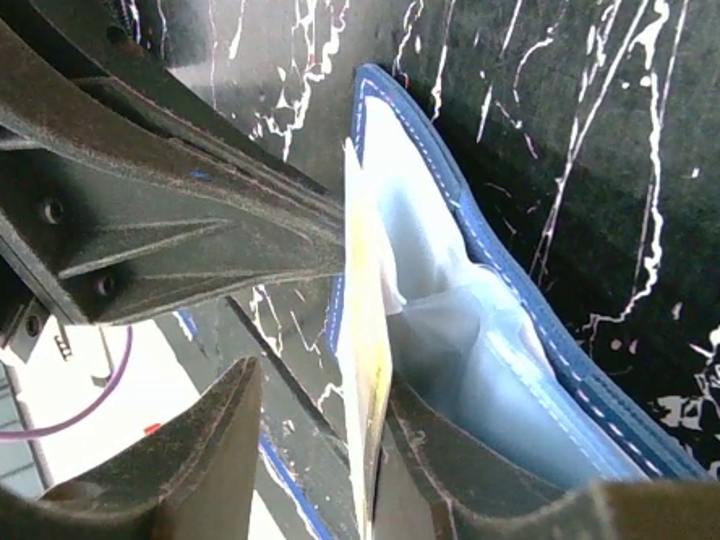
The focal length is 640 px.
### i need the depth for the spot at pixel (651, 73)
I'd say 10.2 cm.

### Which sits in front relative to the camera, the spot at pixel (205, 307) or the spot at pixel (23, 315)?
I'd say the spot at pixel (23, 315).

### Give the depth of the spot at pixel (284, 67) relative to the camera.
Roughly 19.5 cm.

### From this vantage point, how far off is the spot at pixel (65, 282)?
It's 16.0 cm away.

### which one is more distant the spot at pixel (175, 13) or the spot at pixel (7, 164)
The more distant is the spot at pixel (175, 13).

